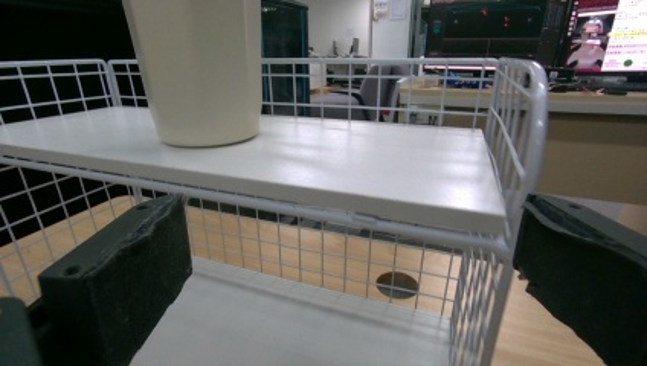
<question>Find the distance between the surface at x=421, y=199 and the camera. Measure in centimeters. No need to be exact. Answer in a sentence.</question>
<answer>From the viewpoint of this photo, the surface at x=421, y=199 is 14 centimeters away.</answer>
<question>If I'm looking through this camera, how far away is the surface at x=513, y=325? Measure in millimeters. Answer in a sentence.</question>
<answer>The distance from the camera to the surface at x=513, y=325 is 329 millimeters.</answer>
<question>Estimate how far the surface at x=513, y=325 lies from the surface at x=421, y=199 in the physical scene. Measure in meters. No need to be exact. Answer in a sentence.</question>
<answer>Measured point to point, the surface at x=421, y=199 and the surface at x=513, y=325 are 0.28 meters apart.</answer>
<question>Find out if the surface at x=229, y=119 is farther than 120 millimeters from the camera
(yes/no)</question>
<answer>Yes</answer>
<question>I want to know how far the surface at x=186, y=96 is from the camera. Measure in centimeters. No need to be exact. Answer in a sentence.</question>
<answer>The surface at x=186, y=96 sits 19 centimeters from the camera.</answer>
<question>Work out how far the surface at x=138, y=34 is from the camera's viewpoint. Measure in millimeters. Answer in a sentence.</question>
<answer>Relative to the camera, the surface at x=138, y=34 sits at a depth of 190 millimeters.</answer>
